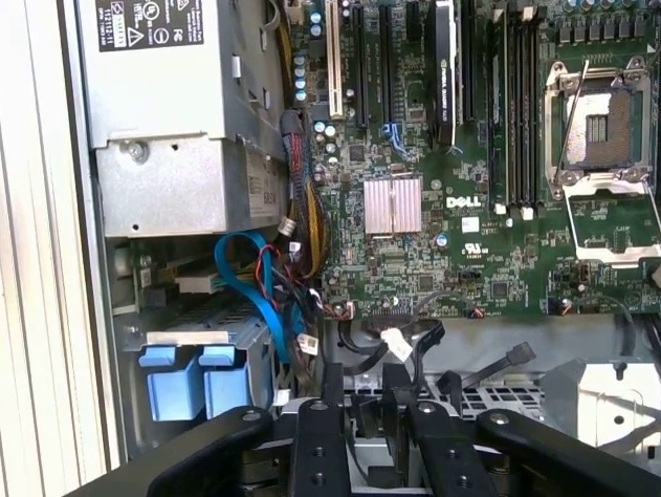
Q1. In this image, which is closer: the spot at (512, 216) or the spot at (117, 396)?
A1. spot at (117, 396)

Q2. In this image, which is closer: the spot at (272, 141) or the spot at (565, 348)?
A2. spot at (272, 141)

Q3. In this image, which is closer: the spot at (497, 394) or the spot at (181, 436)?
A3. spot at (181, 436)

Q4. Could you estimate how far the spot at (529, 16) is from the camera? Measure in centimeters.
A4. 28.7

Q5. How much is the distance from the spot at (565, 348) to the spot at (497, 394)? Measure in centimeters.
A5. 7.1

